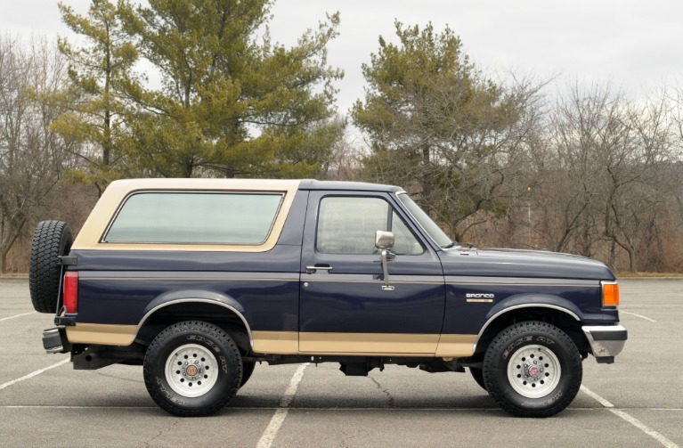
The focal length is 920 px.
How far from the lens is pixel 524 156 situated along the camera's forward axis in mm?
36531

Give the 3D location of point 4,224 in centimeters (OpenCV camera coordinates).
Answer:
(-1571, 4, 4281)

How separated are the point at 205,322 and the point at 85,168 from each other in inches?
1459

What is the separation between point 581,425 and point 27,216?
35.3 m

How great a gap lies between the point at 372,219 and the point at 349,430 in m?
1.93

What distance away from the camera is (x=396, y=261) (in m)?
8.08

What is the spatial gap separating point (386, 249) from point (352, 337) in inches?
32.2

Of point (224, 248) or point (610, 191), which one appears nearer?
point (224, 248)

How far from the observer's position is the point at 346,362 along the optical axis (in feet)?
27.0

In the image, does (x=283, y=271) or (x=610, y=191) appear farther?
(x=610, y=191)

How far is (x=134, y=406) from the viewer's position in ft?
28.5

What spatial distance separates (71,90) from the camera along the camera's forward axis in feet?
120

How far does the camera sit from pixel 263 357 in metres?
8.31

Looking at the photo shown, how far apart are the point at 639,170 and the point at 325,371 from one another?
29800 mm

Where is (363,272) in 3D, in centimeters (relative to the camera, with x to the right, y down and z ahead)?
(20, 42, 804)

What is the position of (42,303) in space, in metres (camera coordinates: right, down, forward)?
(-2.69, 0.71, 8.25)

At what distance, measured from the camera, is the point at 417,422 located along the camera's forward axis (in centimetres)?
781

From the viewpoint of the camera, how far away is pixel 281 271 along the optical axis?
316 inches

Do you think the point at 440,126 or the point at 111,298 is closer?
the point at 111,298

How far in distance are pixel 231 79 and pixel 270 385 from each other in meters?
26.5

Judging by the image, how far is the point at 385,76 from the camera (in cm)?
3916
